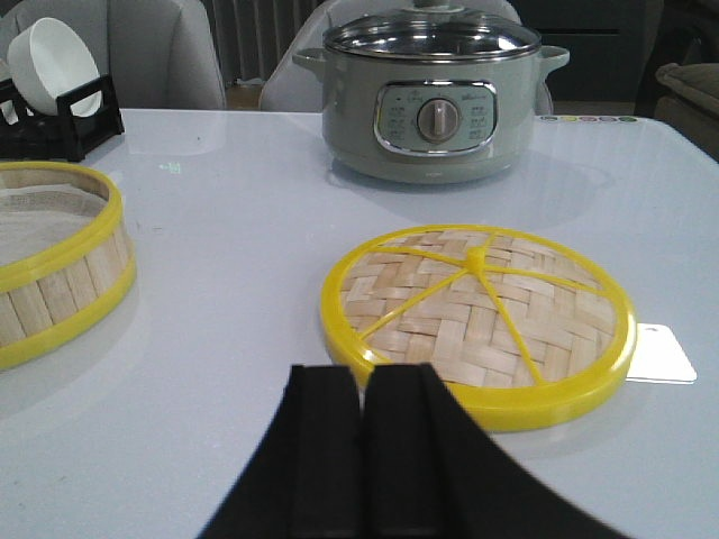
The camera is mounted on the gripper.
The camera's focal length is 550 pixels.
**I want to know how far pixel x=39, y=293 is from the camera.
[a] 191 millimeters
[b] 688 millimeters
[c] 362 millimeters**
c

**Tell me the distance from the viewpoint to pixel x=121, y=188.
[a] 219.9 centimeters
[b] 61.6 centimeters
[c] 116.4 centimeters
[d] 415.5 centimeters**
b

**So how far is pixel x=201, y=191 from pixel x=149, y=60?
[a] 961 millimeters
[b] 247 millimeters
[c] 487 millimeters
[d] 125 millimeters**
c

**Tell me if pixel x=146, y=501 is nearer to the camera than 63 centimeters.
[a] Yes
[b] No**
a

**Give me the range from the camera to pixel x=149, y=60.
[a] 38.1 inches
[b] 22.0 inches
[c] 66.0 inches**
a

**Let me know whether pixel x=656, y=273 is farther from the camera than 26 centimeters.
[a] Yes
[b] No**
a

